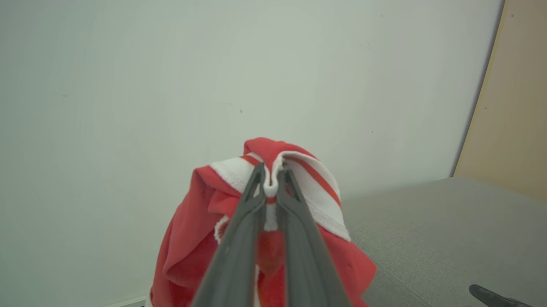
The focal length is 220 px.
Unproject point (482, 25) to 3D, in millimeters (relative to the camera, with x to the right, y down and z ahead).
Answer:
(1031, -636, 1032)

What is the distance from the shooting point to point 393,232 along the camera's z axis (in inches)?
20.97

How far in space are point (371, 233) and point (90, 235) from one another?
2.234ft

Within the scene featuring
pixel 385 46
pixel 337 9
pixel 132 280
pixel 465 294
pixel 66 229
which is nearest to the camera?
pixel 465 294

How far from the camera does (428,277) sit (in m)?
0.410

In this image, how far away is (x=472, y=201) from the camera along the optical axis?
2.399ft

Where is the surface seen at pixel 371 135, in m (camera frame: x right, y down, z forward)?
(0.392, -0.070, 0.863)

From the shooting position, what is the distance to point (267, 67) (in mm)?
587

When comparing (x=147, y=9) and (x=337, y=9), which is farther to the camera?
(x=337, y=9)

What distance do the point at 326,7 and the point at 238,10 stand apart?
0.270 metres

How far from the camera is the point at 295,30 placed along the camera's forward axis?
60.0cm

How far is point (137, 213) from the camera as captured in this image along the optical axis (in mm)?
514

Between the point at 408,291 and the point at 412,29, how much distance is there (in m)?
0.886

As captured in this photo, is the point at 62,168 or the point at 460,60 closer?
the point at 62,168

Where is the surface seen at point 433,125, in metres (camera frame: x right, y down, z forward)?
(0.798, -0.142, 1.071)

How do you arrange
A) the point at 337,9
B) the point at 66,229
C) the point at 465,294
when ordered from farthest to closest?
the point at 337,9 > the point at 66,229 > the point at 465,294

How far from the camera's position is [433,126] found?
1073mm

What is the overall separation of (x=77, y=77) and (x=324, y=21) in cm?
62.3

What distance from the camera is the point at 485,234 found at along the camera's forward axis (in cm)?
53.8

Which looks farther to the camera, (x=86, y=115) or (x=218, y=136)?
(x=218, y=136)

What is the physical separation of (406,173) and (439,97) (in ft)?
1.289

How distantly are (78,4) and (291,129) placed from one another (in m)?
0.551

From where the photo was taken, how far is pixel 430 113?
1025 mm
